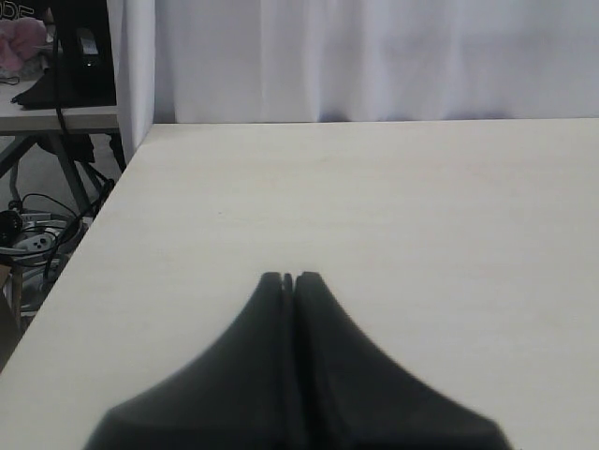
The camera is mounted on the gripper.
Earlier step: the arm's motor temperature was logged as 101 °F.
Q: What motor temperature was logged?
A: 101 °F
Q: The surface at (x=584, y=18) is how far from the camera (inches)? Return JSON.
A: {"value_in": 23.2}
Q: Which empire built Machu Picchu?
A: The Inca Empire
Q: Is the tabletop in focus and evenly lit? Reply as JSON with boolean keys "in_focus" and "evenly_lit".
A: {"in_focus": true, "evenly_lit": true}
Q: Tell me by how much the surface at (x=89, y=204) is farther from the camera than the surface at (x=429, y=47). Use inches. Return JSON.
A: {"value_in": 17.6}
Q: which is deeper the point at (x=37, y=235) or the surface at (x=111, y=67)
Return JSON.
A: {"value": "point at (x=37, y=235)"}
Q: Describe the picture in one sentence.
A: A dark gripper points out over a bare, pale tabletop, with a white curtain behind it and a cluttered area with cables at the left.
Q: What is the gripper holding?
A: Nothing
